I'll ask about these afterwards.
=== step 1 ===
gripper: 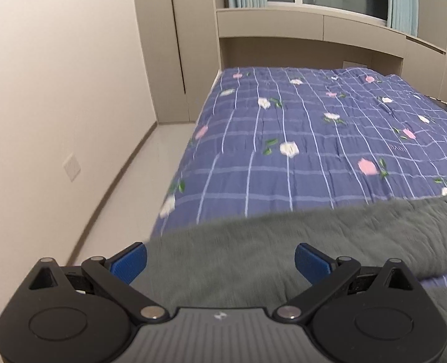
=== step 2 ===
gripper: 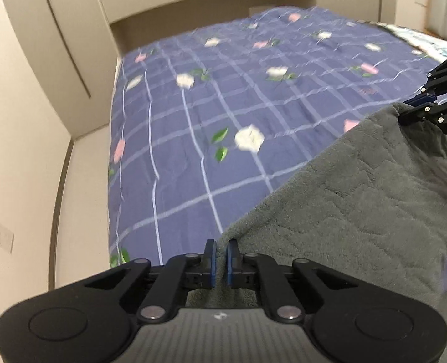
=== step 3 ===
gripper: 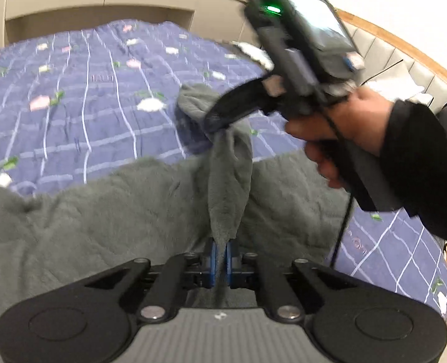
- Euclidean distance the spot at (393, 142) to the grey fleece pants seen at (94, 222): 22.9 centimetres.
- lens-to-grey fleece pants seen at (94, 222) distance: 16.8 centimetres.
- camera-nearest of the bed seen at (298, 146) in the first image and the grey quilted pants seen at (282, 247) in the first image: The grey quilted pants.
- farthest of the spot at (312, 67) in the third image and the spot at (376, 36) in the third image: The spot at (376, 36) in the third image.
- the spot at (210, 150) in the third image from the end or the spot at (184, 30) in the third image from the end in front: The spot at (210, 150) in the third image from the end.
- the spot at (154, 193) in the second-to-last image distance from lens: 27.8 centimetres.
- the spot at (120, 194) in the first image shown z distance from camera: 116.5 centimetres.
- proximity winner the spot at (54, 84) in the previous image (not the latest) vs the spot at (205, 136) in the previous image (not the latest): The spot at (205, 136) in the previous image (not the latest).
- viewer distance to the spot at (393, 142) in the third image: 12.0 centimetres.
